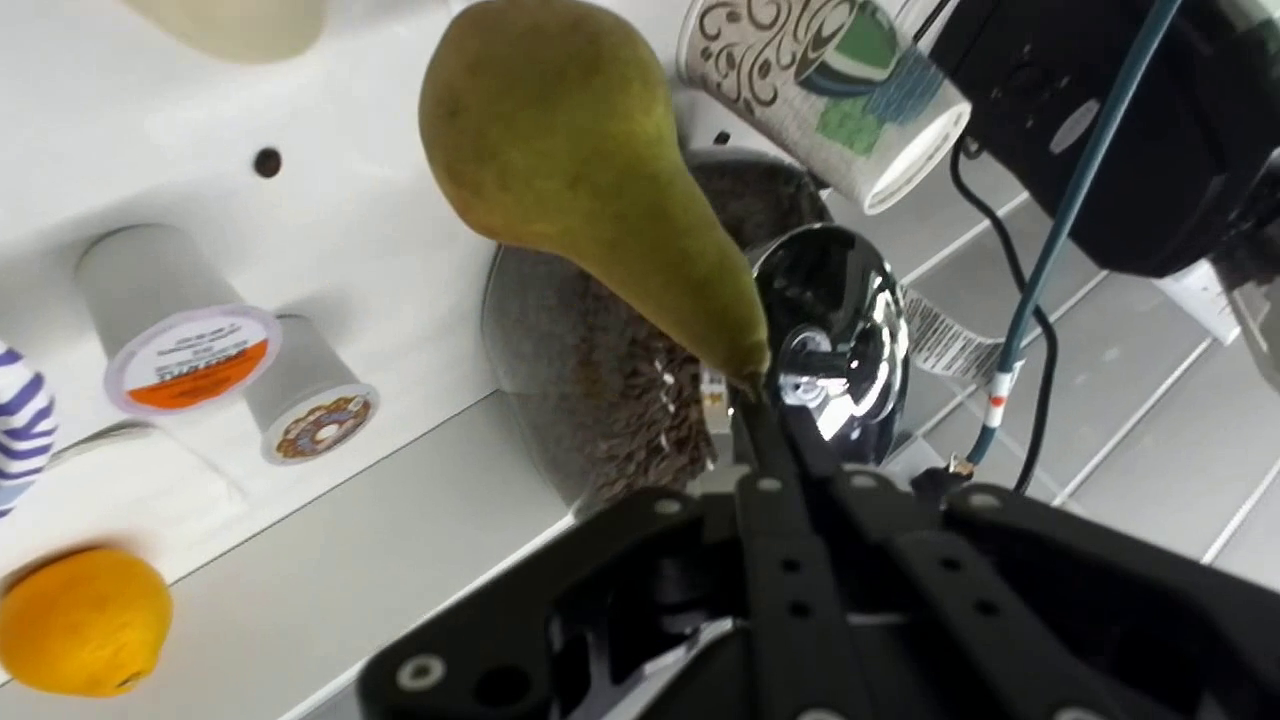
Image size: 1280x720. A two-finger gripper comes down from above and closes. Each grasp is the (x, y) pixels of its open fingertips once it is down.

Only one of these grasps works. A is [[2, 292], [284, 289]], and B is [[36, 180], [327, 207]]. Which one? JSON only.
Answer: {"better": "A", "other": "misses"}

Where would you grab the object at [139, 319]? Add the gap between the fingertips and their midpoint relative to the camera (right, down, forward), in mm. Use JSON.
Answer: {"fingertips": [[30, 352], [271, 253]], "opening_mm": 73, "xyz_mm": [-156, -21, 236]}

